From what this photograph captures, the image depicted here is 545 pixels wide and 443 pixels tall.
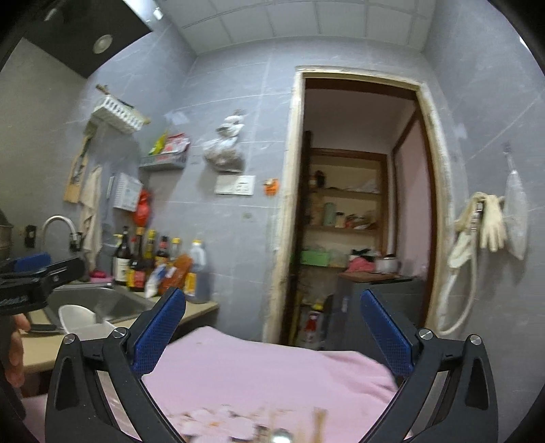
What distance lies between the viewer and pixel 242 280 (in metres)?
0.825

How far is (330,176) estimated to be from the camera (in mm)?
2160

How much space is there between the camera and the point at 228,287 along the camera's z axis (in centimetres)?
83.3

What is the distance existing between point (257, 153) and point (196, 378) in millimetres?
848

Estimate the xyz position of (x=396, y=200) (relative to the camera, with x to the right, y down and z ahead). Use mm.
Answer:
(1203, -257, 1735)

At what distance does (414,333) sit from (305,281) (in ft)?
6.825

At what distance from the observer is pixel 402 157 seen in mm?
1549

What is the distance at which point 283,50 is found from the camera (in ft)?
3.111

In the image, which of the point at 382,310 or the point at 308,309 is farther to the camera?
the point at 308,309

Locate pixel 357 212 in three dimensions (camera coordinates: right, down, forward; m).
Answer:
(0.909, -0.153, 2.058)

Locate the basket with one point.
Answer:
(81, 323)

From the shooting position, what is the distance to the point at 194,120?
1002 mm

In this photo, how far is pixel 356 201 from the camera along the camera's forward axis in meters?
2.073

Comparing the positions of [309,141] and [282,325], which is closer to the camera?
[282,325]

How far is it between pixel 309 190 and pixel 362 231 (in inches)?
27.39

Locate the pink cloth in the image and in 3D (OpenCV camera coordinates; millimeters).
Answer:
(265, 375), at (-9, 295, 344)

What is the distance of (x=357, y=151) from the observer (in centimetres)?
199.3

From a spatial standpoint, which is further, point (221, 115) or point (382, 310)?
point (221, 115)

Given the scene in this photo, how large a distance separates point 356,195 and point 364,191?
0.350ft
